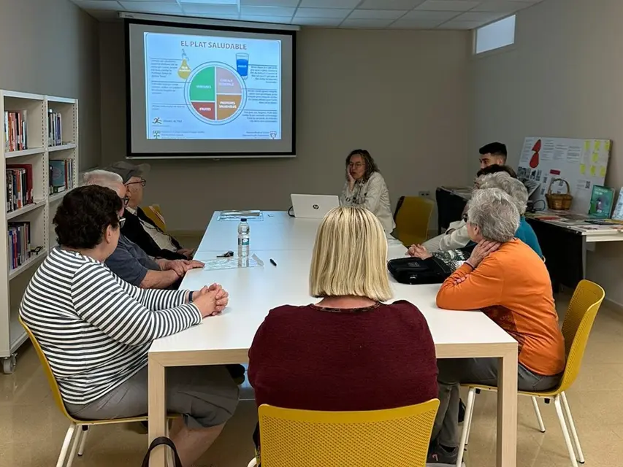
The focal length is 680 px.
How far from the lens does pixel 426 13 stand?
6.99 meters

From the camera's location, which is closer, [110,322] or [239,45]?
[110,322]

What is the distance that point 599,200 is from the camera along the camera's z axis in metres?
5.07

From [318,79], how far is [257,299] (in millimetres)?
5947

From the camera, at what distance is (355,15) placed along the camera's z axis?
7.17m

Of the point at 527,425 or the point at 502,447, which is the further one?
the point at 527,425

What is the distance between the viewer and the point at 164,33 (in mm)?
7329

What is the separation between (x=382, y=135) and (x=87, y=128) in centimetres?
344

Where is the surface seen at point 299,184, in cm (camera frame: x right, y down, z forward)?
(-15, -61, 835)

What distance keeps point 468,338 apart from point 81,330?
1.22 meters

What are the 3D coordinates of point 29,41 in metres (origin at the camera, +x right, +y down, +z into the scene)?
(-2.14, -1.46, 5.18)

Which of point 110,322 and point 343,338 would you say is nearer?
point 343,338

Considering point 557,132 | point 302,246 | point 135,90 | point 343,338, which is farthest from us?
point 135,90

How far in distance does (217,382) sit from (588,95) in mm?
4270

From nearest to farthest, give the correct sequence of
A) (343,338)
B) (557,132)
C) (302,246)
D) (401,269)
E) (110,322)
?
(343,338)
(110,322)
(401,269)
(302,246)
(557,132)

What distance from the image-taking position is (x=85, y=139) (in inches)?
278

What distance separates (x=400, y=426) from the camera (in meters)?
1.55

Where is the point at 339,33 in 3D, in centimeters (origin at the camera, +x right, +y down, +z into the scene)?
(33, -239, 806)

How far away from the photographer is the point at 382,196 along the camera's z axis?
5352 millimetres

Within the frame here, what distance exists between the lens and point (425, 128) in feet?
27.4

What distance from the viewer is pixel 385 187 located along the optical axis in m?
5.44

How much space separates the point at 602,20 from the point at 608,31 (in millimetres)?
133

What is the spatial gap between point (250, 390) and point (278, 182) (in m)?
5.04
